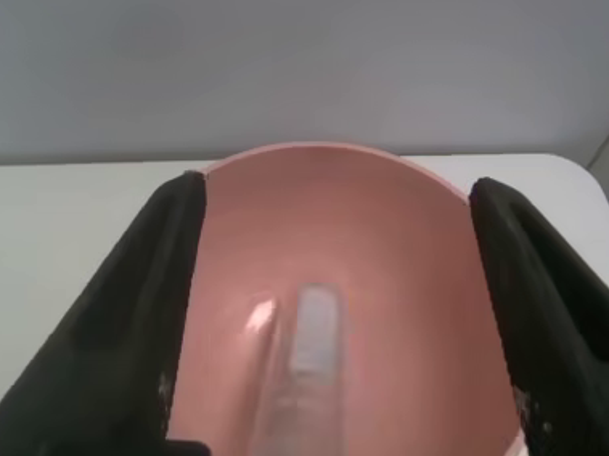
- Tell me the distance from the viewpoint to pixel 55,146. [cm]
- 29.7 cm
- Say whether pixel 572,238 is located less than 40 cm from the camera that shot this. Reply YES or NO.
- YES
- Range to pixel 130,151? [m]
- 0.304 m
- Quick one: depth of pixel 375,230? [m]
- 0.238 m
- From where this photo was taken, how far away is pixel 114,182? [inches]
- 11.7 in
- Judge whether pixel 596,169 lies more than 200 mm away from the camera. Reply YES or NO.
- YES
